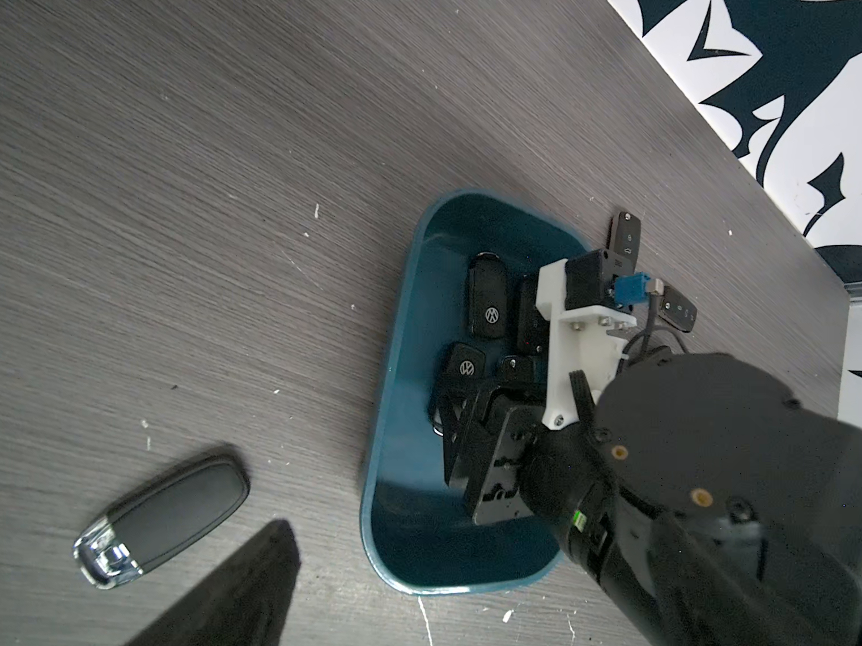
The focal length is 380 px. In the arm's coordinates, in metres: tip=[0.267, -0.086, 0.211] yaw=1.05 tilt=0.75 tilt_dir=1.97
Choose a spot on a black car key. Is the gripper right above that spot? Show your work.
Black car key: pixel (166, 515)
Where the gripper would land: (330, 432)
Error right in the picture ≈ -0.088 m
Error up in the picture ≈ -0.034 m
Picture right, in the arm's axes = (cos(yaw), sin(yaw)) = (cos(1.05), sin(1.05)) = (0.498, 0.867)
Picture up, in the arm's axes = (-sin(yaw), cos(yaw)) = (-0.867, 0.498)
Move = error right * picture right + error up * picture up = -0.088 * (0.498, 0.867) + (-0.034) * (-0.867, 0.498) = (-0.014, -0.093) m
New position = tip + move = (0.267, -0.086) + (-0.014, -0.093) = (0.253, -0.179) m
Distance to move = sqrt((-0.014)^2 + (-0.093)^2) = 0.094 m
Lined up (within 0.02 m)? 0.094 >= 0.02, so no
